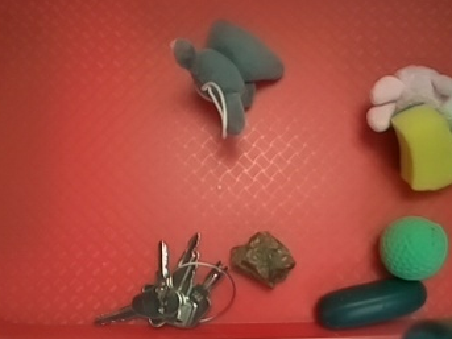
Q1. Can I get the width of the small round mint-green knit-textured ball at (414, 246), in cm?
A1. Looks like 4.2cm.

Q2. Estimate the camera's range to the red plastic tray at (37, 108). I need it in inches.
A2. The camera is 12.3in from the red plastic tray at (37, 108).

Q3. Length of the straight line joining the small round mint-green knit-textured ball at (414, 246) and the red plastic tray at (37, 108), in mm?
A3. Close to 279mm.

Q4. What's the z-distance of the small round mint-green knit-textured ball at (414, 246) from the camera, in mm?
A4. Depth: 272mm.

